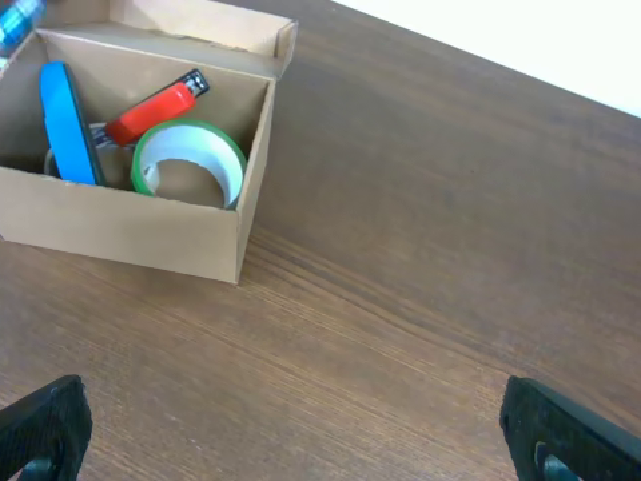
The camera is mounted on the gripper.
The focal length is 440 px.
Q1. Suppose the green tape roll at (188, 140) stays put and the blue tape roll at (70, 138) gets nudged toward it. Seen from the camera, does the blue tape roll at (70, 138) slide left or right?
A1. right

Q2. Moving the box at (130, 42) the greatest distance sideways to touch a side border, which border, left or right, would it touch?
A2. right

Q3. The blue tape roll at (70, 138) sits toward which compass direction, east or west, if this photo was taken with the camera level and looking south?
A3. east

Q4. Suppose a hand presses on the camera-view left side of the green tape roll at (188, 140) and shoves it sideways; will the green tape roll at (188, 140) go away from the gripper or toward the gripper?
A4. toward the gripper

